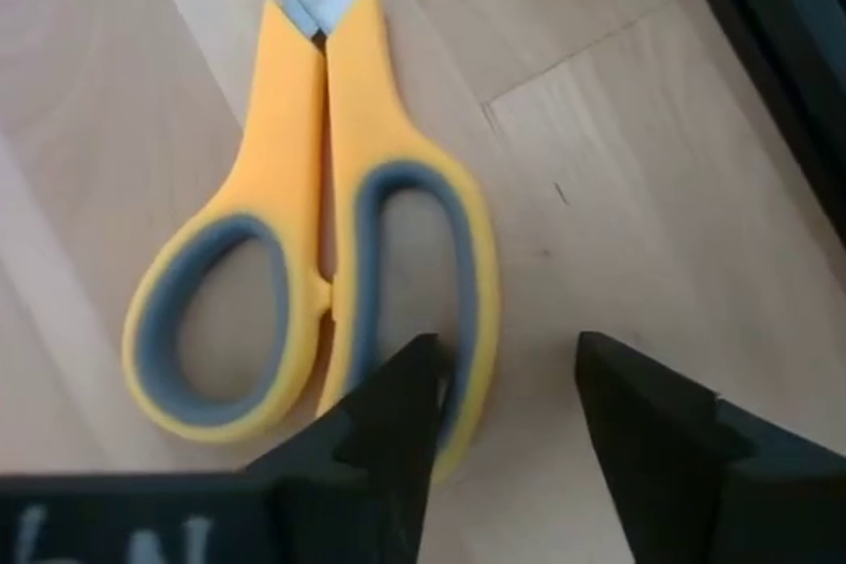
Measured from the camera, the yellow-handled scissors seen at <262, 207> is 10 cm away.
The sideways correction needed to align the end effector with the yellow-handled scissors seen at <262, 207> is 5 cm left.
